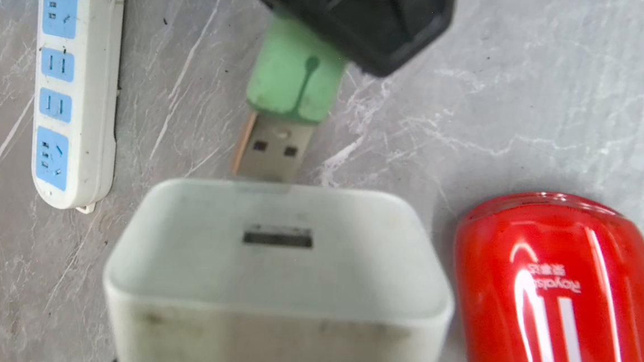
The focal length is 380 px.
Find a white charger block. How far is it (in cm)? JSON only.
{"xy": [279, 296], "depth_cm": 5.4}
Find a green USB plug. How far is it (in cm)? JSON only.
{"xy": [299, 69], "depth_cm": 5.9}
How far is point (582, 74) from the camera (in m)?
0.133
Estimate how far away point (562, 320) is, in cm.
11.5
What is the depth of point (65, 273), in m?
0.295
